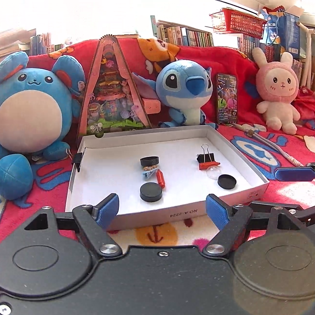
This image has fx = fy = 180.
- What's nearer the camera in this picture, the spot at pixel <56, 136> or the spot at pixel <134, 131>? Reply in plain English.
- The spot at pixel <56, 136>, by the look of it.
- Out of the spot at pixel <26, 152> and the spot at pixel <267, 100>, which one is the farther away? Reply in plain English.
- The spot at pixel <267, 100> lies farther out.
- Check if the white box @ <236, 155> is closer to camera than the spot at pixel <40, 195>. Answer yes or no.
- no
